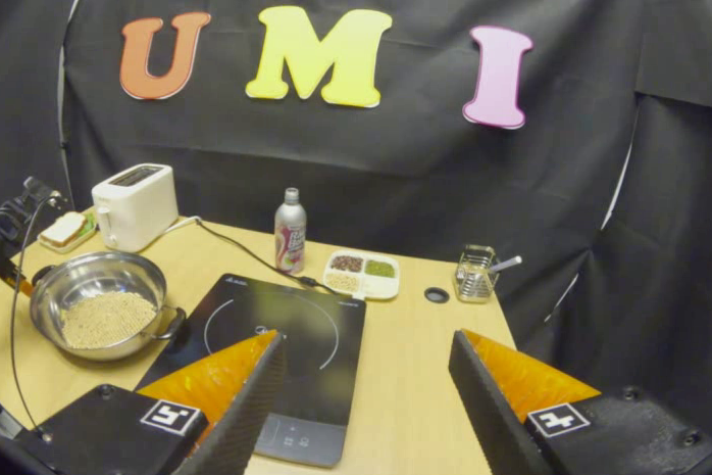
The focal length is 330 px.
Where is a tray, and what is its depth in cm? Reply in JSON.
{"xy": [375, 287], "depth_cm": 66.2}
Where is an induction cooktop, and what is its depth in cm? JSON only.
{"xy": [248, 304], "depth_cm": 51.3}
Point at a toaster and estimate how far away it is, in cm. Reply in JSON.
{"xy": [135, 202], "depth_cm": 61.4}
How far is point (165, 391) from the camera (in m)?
0.079
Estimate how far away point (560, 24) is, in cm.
64.1
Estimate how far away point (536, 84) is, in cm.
72.8
